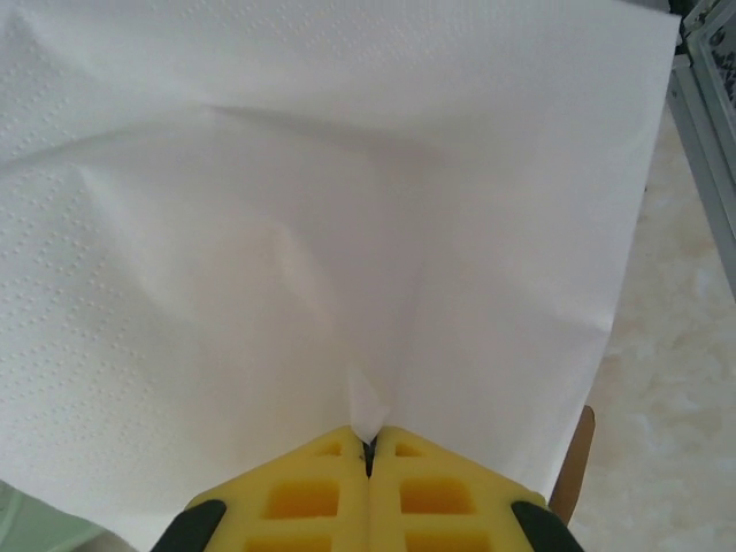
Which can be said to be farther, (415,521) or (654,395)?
(654,395)

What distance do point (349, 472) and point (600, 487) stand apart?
25.1 cm

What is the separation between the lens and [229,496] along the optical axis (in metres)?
0.064

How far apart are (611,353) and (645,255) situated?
0.068 m

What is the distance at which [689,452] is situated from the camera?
0.263 m

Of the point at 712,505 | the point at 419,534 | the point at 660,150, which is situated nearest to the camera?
the point at 419,534

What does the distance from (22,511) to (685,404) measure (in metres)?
0.326

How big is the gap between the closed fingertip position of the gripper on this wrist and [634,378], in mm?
242

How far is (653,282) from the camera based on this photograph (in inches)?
11.17

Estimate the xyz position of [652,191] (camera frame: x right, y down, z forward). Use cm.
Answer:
(18.8, -5.9, 29.6)

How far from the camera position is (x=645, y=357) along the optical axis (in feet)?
0.901

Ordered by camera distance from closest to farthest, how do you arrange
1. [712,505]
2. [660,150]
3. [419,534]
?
[419,534] < [712,505] < [660,150]

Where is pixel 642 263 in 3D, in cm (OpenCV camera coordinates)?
(17.5, -1.1, 28.6)

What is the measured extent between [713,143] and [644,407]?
0.636 feet

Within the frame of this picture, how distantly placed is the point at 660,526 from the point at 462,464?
0.261m

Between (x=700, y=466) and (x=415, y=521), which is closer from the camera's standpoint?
(x=415, y=521)

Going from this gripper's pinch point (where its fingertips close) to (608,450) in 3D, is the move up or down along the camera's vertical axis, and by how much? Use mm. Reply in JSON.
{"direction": "down", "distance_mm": 65}

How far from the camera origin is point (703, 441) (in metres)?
0.264

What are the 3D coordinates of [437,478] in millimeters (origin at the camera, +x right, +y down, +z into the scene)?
(11, 31, 70)

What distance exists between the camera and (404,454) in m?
0.080

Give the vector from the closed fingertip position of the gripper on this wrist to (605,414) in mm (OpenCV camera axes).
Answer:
(141, 45, 175)

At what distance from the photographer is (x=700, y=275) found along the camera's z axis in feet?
0.932

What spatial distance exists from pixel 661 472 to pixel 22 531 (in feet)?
1.009

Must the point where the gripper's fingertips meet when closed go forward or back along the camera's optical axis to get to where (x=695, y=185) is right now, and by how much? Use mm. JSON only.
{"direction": "forward", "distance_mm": 203}

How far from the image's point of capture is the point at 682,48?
1.104 ft

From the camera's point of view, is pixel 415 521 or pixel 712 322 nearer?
pixel 415 521

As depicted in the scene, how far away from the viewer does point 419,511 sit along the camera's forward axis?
7.2 centimetres
